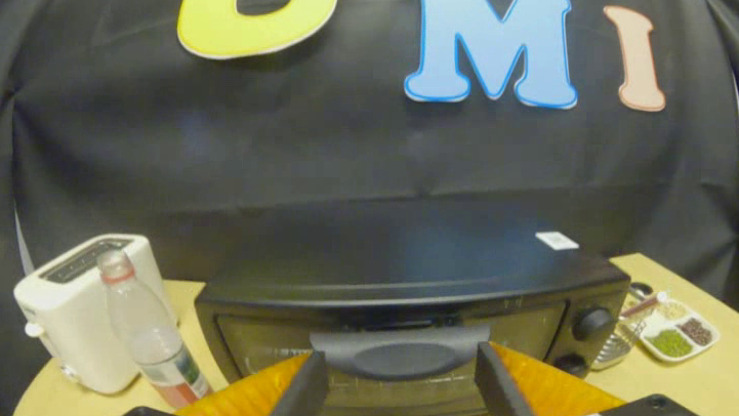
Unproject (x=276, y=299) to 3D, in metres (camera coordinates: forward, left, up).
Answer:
(0.176, 0.054, -0.059)

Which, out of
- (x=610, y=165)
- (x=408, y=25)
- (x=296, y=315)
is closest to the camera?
(x=296, y=315)

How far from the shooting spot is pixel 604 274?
0.595 ft

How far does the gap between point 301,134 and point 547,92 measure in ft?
1.576

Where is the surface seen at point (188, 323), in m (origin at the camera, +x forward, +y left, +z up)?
(0.425, 0.285, -0.201)

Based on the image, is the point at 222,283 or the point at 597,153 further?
the point at 597,153

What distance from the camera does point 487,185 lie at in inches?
23.09

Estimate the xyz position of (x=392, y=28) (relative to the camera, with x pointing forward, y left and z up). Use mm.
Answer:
(501, -35, 362)

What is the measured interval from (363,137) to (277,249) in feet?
1.162

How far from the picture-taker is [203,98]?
20.11 inches

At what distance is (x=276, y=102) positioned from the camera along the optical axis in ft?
1.728

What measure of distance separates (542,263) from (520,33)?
0.552 meters

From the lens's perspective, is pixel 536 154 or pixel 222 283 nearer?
pixel 222 283

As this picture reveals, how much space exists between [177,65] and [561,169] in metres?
0.787

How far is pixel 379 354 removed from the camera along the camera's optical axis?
142 millimetres

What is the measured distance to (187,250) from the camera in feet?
1.960

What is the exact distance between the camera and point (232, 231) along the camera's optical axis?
0.590 m

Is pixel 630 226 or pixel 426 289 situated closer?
pixel 426 289

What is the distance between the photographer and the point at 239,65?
0.497 metres

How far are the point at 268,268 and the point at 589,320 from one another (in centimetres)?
22.8

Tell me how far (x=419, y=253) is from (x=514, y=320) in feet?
0.296

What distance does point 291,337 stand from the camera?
0.179m

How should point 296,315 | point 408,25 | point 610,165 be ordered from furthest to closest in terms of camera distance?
1. point 610,165
2. point 408,25
3. point 296,315
